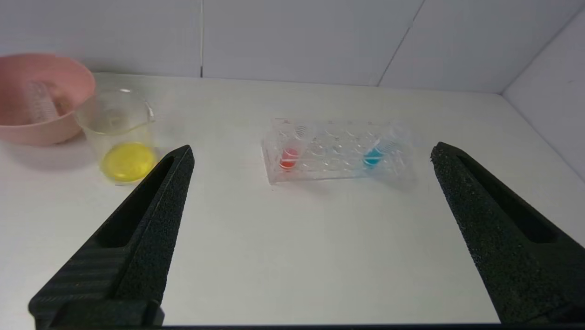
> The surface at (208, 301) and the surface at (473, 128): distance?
Somewhere around 672 millimeters.
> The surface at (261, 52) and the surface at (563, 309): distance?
Somewhere around 571 millimeters.
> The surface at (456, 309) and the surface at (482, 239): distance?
Somewhere around 416 millimeters.
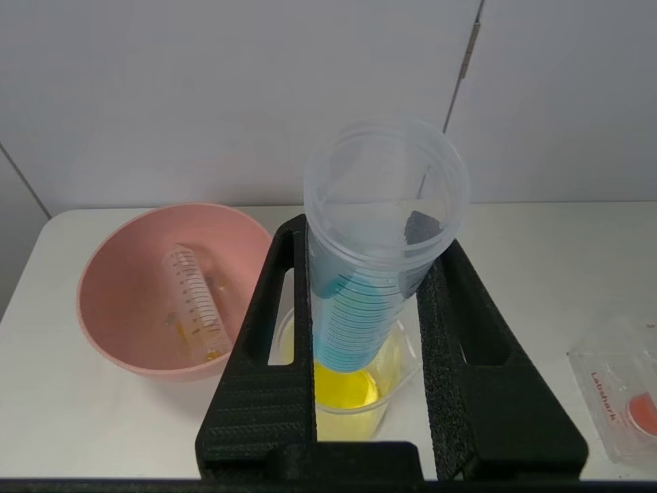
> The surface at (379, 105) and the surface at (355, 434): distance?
Somewhere around 266 millimeters.
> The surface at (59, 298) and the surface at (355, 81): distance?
Somewhere around 328 millimeters.
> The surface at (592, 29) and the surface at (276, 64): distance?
Somewhere around 244 millimeters.
